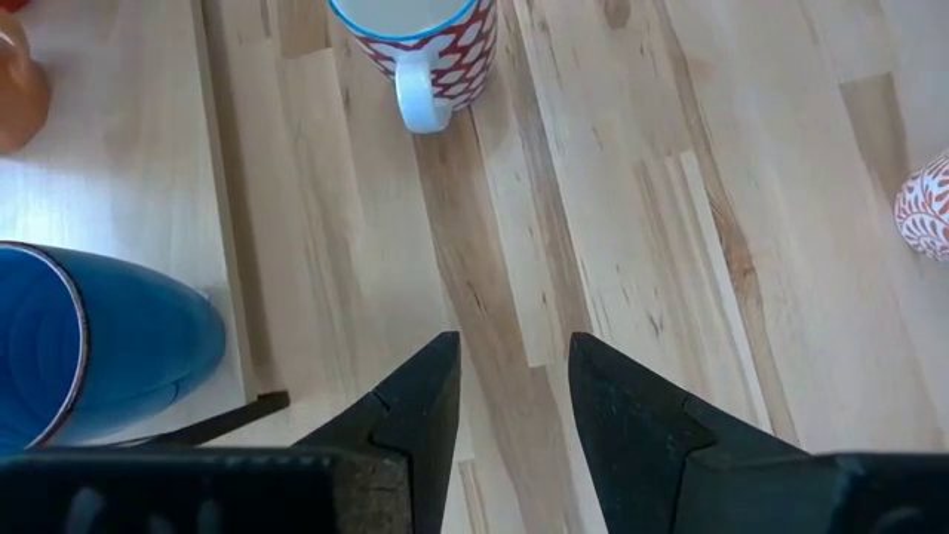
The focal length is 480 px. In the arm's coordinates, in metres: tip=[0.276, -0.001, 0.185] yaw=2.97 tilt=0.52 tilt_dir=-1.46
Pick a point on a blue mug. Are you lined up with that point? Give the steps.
Blue mug: pixel (110, 333)
Spot straight below the gripper: (543, 348)
Offset right in the image ≈ -0.165 m
Offset up in the image ≈ 0.006 m
Image right, in the arm's axes = (cos(yaw), sin(yaw)) = (cos(2.97), sin(2.97)) = (-0.985, 0.171)
Image up, in the arm's axes = (-sin(yaw), cos(yaw)) = (-0.171, -0.985)
Move = offset right × image right + offset up × image up = -0.165 × (-0.985, 0.171) + 0.006 × (-0.171, -0.985) = (0.161, -0.034) m
Goal = tip + move = (0.276, -0.001) + (0.161, -0.034) = (0.437, -0.035) m
Length of the move = √(0.161² + (-0.034)²) = 0.165 m
Lined up (within 0.02 m)? 0.165 ≥ 0.02, so no
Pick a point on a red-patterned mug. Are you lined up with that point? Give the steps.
Red-patterned mug: pixel (426, 39)
Spot straight below the gripper: (543, 348)
Offset right in the image ≈ -0.048 m
Offset up in the image ≈ 0.142 m
Image right, in the arm's axes = (cos(yaw), sin(yaw)) = (cos(2.97), sin(2.97)) = (-0.985, 0.171)
Image up, in the arm's axes = (-sin(yaw), cos(yaw)) = (-0.171, -0.985)
Move = offset right × image right + offset up × image up = -0.048 × (-0.985, 0.171) + 0.142 × (-0.171, -0.985) = (0.023, -0.148) m
Goal = tip + move = (0.276, -0.001) + (0.023, -0.148) = (0.299, -0.149) m
Length of the move = √(0.023² + (-0.148)²) = 0.150 m
Lined up (within 0.02 m)? 0.150 ≥ 0.02, so no
